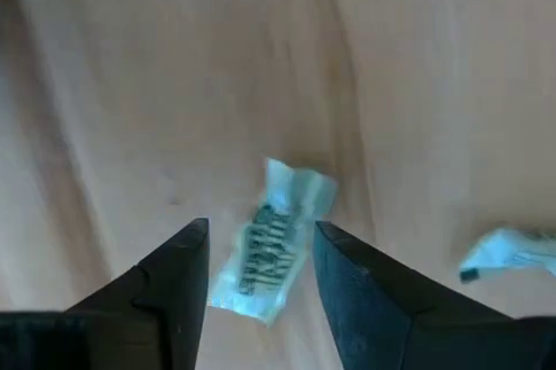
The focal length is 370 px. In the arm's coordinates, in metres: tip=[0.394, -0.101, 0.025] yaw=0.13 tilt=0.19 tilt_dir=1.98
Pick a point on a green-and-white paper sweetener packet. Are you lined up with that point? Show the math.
Green-and-white paper sweetener packet: at (255, 280)
Where the gripper would land: (265, 222)
Error right in the image ≈ -0.004 m
Error up in the image ≈ -0.022 m
Image right, in the arm's axes = (cos(yaw), sin(yaw)) = (cos(0.13), sin(0.13)) = (0.992, 0.130)
Image up, in the arm's axes = (-sin(yaw), cos(yaw)) = (-0.130, 0.992)
Move = error right * image right + error up * image up = -0.004 * (0.992, 0.130) + (-0.022) * (-0.130, 0.992) = (-0.001, -0.022) m
New position = tip + move = (0.394, -0.101) + (-0.001, -0.022) = (0.393, -0.123) m
Distance to move = sqrt((-0.001)^2 + (-0.022)^2) = 0.022 m
Lined up (within 0.02 m)? 0.022 >= 0.02, so no
